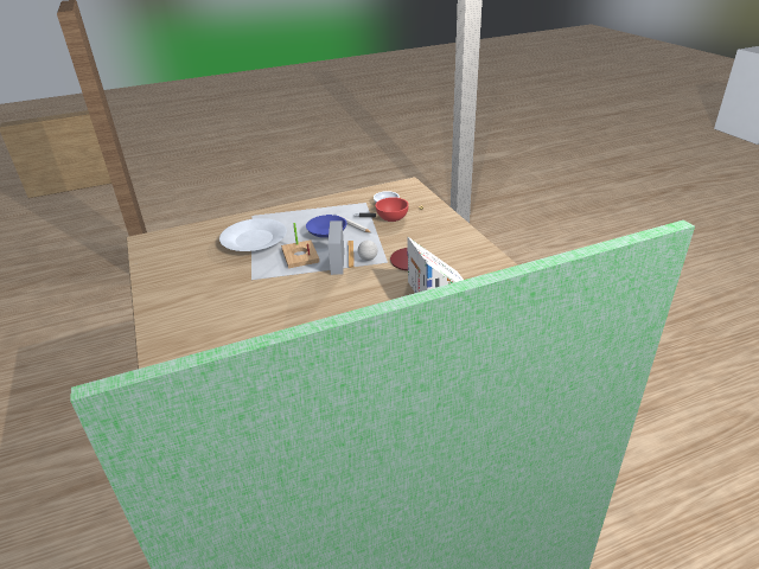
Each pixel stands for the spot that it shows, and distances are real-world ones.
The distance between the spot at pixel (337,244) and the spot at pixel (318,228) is 8.4 inches.
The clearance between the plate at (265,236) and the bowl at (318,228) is 1.8 inches.
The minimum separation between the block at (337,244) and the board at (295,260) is 1.0 inches.
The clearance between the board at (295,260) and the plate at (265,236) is 0.4 inches.
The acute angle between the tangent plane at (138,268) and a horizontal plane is 0°.
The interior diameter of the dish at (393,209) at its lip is 2.9 inches.
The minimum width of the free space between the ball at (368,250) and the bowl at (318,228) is 3.4 inches.
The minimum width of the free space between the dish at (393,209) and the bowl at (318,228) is 3.2 inches.
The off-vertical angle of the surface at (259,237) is 90°.
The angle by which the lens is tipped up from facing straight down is 56°.
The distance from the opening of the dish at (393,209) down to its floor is 1.2 inches.
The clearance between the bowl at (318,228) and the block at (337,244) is 1.5 inches.
